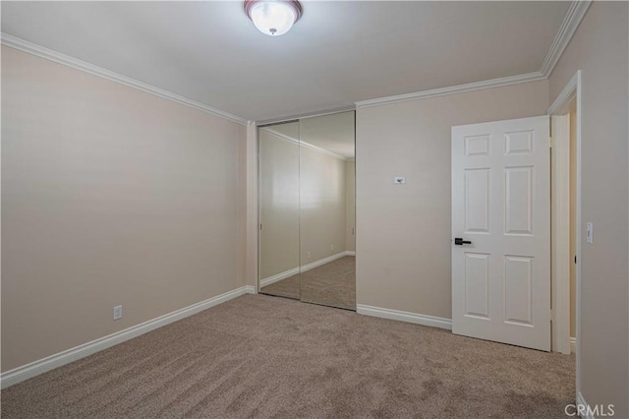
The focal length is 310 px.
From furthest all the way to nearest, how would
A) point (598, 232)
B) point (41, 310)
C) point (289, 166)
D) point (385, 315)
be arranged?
1. point (289, 166)
2. point (385, 315)
3. point (41, 310)
4. point (598, 232)

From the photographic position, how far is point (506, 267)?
2.91 metres

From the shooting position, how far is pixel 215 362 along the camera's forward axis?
2576mm

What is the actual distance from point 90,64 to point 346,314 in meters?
3.58

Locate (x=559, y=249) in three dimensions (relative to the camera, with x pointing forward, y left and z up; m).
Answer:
(2.74, -2.17, -0.35)

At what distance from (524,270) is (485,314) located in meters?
0.55

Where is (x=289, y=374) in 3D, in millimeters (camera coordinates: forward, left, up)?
(2393, 194, -1273)

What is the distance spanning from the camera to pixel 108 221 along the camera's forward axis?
2.88 metres

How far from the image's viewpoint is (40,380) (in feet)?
7.66

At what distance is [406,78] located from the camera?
3.00 metres

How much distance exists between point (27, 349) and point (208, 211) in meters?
2.11

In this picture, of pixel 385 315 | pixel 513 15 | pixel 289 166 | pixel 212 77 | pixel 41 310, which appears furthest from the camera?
pixel 289 166

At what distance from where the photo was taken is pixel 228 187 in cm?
432

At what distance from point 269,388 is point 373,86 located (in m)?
2.89

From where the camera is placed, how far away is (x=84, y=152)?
2703 mm

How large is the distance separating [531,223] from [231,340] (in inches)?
118

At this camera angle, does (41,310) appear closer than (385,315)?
Yes

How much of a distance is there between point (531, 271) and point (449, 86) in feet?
6.44

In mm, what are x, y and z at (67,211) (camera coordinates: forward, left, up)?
(2600, 2076, -21)

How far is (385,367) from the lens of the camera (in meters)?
2.49

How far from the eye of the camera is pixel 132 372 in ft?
7.98
